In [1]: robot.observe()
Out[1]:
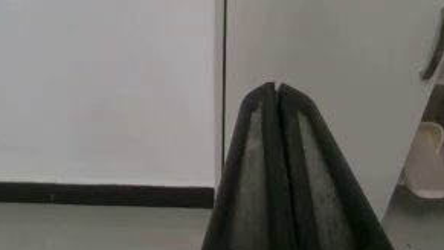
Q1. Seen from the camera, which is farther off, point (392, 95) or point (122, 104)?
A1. Point (122, 104), it's more distant.

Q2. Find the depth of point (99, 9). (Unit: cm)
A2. Its depth is about 74.4 centimetres.

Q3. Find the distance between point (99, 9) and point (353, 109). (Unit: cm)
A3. Around 41.1 centimetres, point to point.

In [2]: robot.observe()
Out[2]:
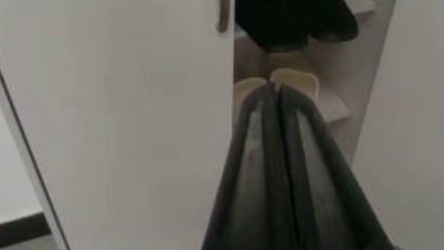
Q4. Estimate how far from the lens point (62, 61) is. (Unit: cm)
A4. Looks like 43.8 centimetres.

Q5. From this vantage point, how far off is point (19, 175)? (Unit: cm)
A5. The depth is 84.4 centimetres.

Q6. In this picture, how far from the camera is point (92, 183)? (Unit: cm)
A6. Depth: 55.3 centimetres.

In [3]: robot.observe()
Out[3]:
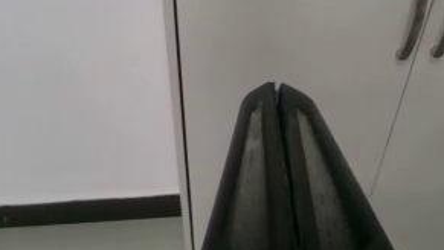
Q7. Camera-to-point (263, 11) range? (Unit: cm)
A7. Approximately 40.6 centimetres.

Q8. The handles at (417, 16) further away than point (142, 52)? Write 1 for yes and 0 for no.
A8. 0

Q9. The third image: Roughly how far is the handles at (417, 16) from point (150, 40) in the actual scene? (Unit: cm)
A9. Just about 39.7 centimetres.

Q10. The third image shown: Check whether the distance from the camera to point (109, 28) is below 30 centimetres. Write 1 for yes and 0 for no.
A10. 0

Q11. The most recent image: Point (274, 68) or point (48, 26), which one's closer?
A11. The nearer one is point (274, 68).

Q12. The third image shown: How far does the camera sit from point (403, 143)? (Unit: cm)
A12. Looks like 54.4 centimetres.

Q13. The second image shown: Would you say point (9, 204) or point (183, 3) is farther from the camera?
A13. Probably point (9, 204).

